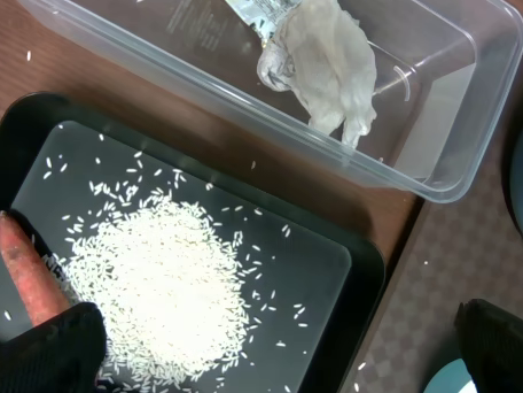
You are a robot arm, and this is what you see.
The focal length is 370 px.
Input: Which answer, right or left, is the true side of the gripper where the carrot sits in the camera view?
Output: left
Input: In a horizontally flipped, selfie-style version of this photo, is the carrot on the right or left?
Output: right
